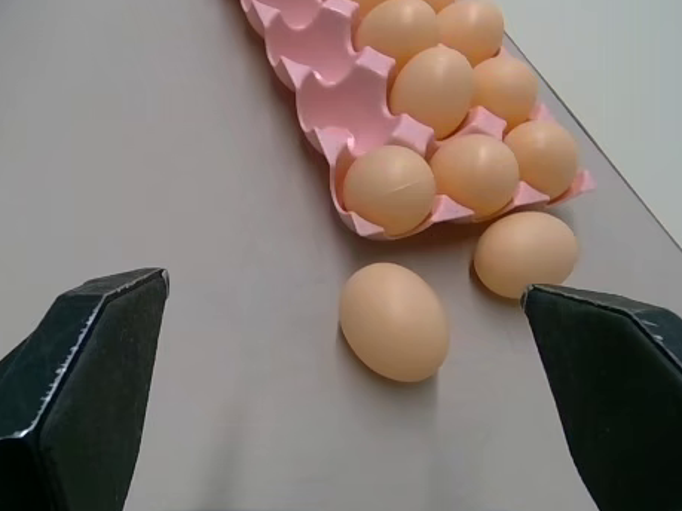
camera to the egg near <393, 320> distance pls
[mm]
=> That's 218 mm.
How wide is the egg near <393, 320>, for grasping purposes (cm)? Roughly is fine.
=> Close to 4 cm.
